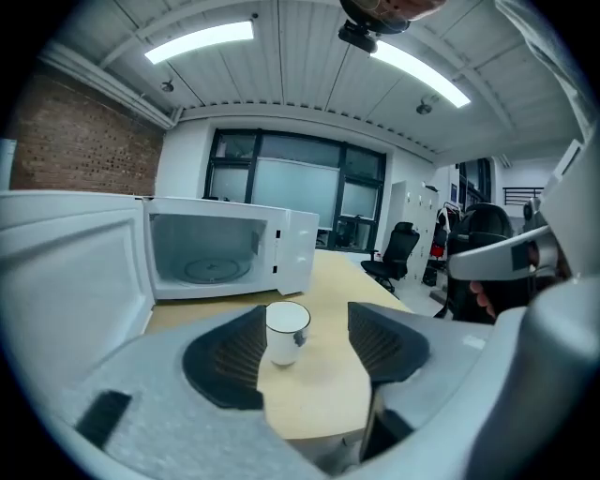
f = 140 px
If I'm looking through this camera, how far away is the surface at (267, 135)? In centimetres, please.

239.3

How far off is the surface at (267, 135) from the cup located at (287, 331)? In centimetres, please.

317.6

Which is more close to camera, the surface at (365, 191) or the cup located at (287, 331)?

cup located at (287, 331)

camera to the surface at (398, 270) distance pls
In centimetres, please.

155.8

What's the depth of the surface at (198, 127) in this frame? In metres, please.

1.910

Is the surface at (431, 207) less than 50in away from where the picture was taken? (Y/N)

N

